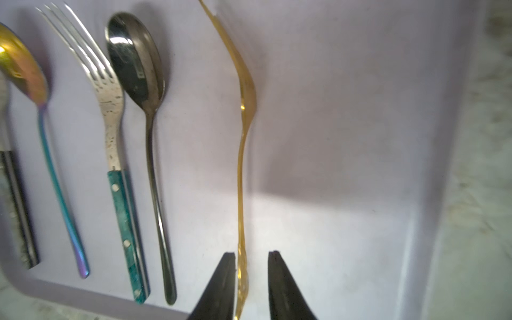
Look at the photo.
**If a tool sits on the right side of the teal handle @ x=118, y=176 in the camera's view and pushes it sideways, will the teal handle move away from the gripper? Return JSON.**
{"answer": "yes"}

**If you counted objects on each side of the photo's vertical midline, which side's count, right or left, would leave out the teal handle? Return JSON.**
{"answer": "right"}

